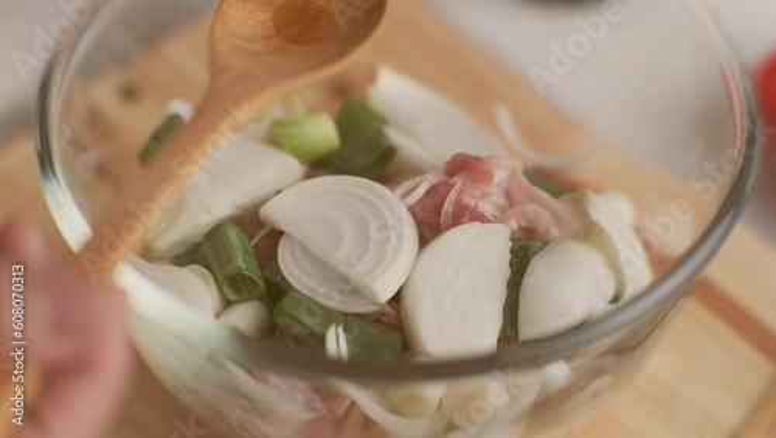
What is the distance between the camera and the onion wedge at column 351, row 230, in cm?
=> ~50.6 cm
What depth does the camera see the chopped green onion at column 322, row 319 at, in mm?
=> ~485 mm
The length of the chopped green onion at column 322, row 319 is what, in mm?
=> ~42 mm
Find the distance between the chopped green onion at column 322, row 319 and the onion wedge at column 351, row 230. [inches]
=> ~1.4 in
